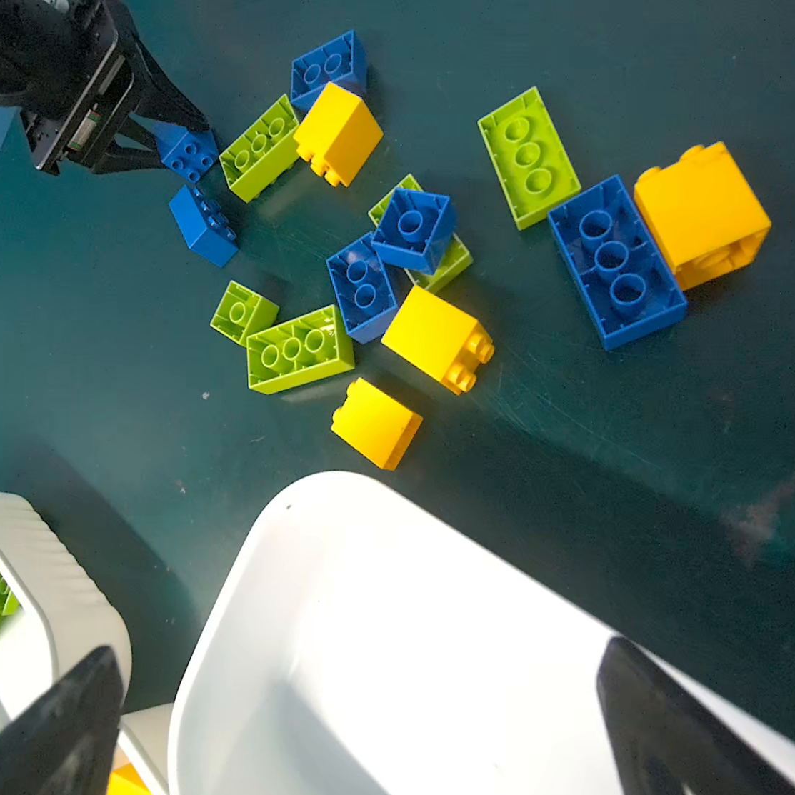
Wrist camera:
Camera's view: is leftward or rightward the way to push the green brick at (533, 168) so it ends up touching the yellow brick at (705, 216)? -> rightward
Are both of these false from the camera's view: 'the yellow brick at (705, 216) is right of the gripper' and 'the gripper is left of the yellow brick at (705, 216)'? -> no
